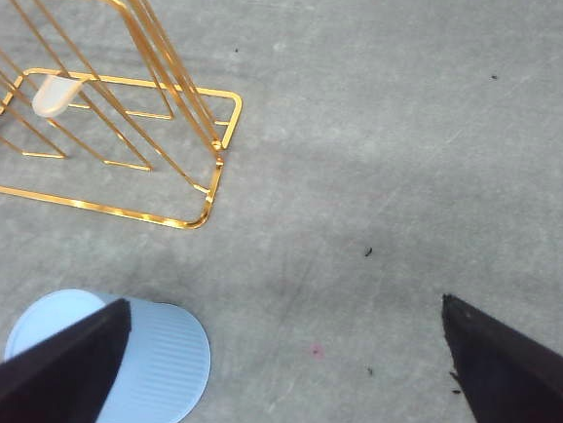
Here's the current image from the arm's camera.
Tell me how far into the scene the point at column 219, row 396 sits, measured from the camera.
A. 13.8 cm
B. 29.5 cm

B

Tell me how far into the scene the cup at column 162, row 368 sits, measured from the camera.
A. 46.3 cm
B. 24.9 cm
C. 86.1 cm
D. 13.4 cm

B

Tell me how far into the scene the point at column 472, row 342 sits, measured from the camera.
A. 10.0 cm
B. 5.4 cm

A

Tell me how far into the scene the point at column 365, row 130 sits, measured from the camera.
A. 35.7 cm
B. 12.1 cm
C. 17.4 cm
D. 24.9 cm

A

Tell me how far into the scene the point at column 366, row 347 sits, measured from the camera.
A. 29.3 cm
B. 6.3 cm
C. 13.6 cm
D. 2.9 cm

A

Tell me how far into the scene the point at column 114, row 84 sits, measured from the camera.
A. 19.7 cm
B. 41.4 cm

B

